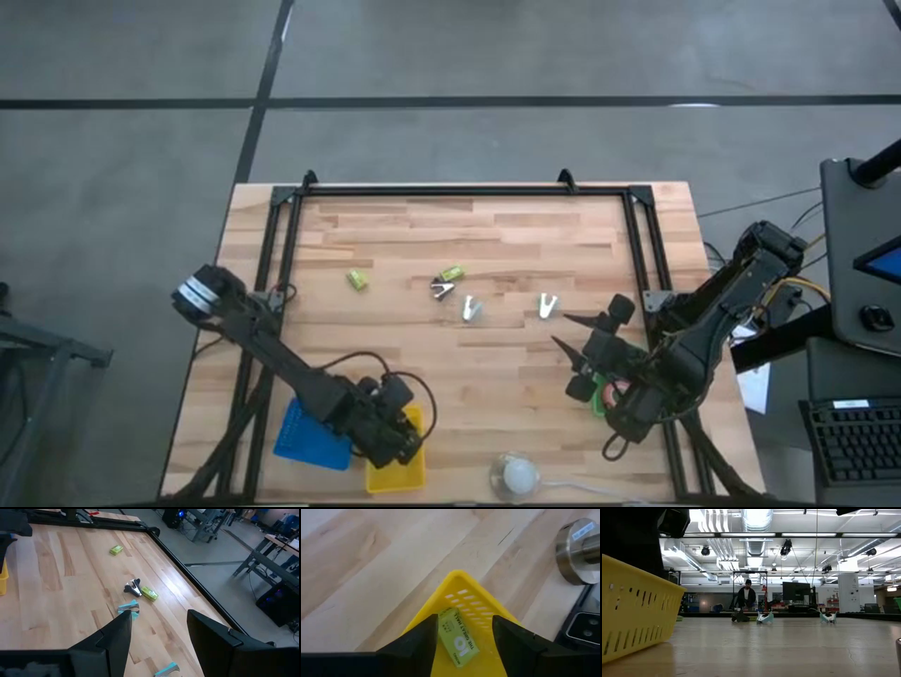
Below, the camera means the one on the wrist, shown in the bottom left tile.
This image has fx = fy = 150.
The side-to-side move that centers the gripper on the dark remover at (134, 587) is 5.4 centimeters left.
